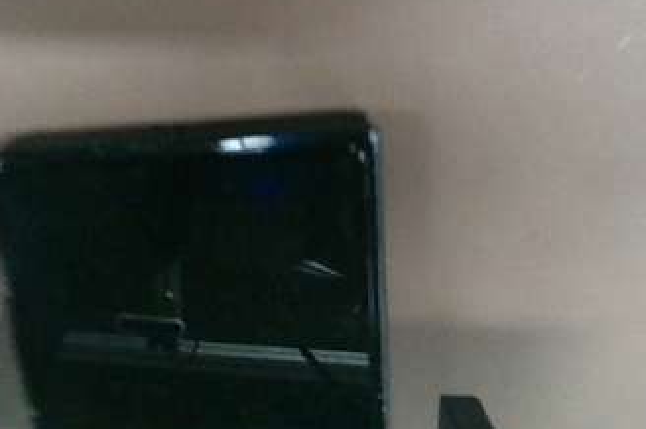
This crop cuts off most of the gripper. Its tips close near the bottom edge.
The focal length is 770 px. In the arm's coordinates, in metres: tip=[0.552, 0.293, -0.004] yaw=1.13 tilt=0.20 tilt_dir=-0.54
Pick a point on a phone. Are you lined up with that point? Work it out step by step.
Phone: pixel (201, 347)
Spot straight below the gripper: (222, 412)
Error right in the image: about -0.003 m
Error up in the image: about 0.026 m
Image right, in the arm's axes = (cos(yaw), sin(yaw)) = (cos(1.13), sin(1.13)) = (0.427, 0.904)
Image up, in the arm's axes = (-sin(yaw), cos(yaw)) = (-0.904, 0.427)
Move = error right * image right + error up * image up = -0.003 * (0.427, 0.904) + 0.026 * (-0.904, 0.427) = (-0.025, 0.008) m
Target = tip + move = (0.552, 0.293) + (-0.025, 0.008) = (0.527, 0.301) m
Distance to move = sqrt((-0.025)^2 + 0.008^2) = 0.026 m
Lined up (within 0.02 m)? 0.026 >= 0.02, so no
